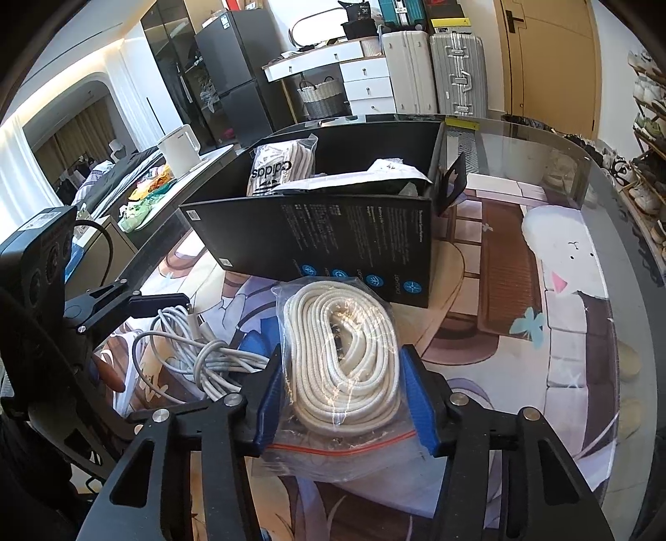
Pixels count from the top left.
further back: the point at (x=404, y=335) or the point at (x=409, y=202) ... the point at (x=404, y=335)
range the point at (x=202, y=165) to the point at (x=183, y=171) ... 104 millimetres
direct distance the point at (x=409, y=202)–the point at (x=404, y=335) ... 76 millimetres
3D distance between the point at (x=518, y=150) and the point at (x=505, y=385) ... 345 millimetres
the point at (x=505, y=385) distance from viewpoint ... 107 millimetres
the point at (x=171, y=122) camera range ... 2094 millimetres
